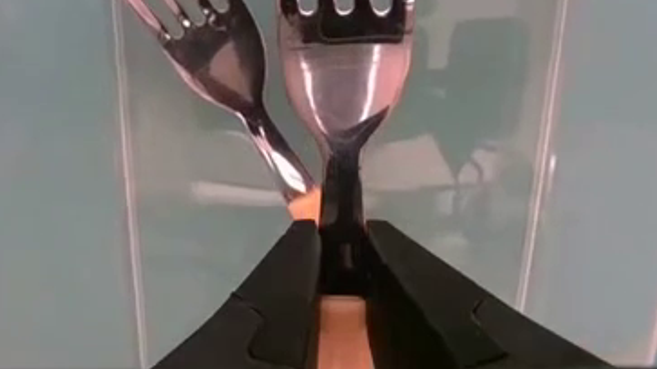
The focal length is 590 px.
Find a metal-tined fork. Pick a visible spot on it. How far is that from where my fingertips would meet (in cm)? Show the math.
Where the fingertips would meet: pixel (353, 251), depth ≈ 10.9 cm
Metal-tined fork: pixel (346, 47), depth ≈ 10.4 cm
Forward = object depth − fingertip depth = 10.4 − 10.9 = -0.5 cm
Right of the fingertips ≈ -0.2 cm
Down from the fingertips ≈ -3.7 cm
Total distance = √(forward² + right² + down²) = √((-0.5)² + (-0.2)² + (-3.7)²) = 3.7 cm
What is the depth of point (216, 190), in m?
0.18
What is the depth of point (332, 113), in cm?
10.5
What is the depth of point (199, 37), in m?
0.15
